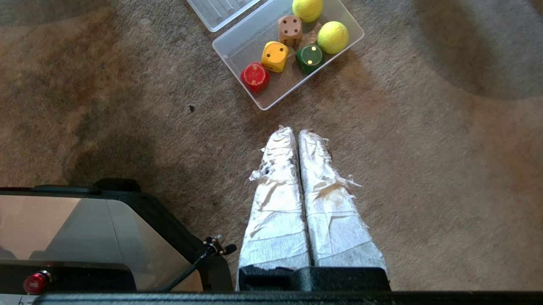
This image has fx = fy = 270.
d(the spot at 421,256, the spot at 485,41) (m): 0.528
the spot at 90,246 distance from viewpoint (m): 0.388
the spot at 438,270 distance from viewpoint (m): 0.640
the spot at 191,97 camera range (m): 0.635
